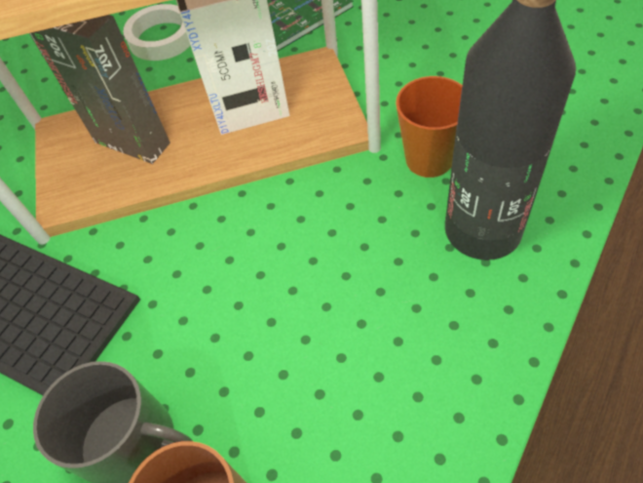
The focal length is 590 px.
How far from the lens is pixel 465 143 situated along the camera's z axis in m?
0.527

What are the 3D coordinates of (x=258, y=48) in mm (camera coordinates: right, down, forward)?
(-71, -218, 676)

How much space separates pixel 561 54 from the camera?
44.2 centimetres

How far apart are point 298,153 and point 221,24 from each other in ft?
0.569

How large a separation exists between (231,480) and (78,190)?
0.435 metres

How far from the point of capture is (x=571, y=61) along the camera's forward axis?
45.5 centimetres

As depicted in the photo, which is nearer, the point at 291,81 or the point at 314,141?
the point at 314,141

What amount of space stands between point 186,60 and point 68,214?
11.85 inches

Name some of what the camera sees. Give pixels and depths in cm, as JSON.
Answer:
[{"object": "mug", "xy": [98, 423], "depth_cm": 58.4}, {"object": "box", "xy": [104, 86], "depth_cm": 65.1}, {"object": "cup", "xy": [434, 111], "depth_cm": 70.8}]

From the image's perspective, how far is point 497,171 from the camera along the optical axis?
0.523 meters

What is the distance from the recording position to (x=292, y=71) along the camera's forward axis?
819mm

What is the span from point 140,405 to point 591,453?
112.9cm

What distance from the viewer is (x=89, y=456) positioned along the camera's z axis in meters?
0.567

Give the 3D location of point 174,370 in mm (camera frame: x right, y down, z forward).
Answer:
(-149, 131, 611)

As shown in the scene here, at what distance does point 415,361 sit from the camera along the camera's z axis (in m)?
0.589

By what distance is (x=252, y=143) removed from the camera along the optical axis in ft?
2.462

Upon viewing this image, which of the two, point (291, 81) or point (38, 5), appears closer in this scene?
point (38, 5)

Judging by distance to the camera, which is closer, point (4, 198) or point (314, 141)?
point (4, 198)
